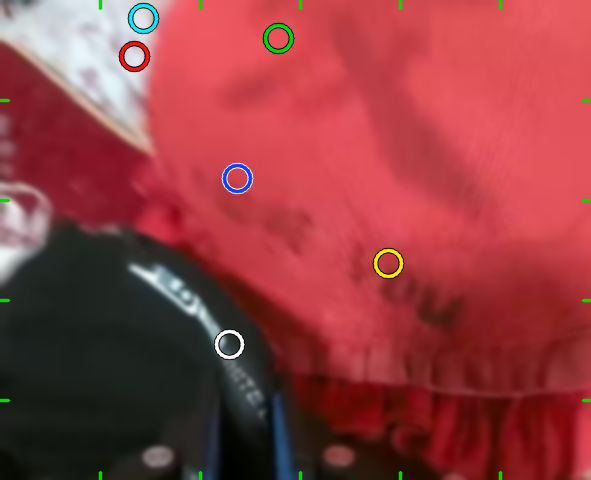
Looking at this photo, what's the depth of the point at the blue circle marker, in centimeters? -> approximately 15.7 centimetres
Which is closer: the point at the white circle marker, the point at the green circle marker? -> the point at the white circle marker
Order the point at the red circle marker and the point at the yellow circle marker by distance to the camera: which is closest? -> the point at the yellow circle marker
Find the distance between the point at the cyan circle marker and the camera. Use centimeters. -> approximately 33.7 centimetres
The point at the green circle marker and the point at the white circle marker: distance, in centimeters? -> approximately 12.1 centimetres
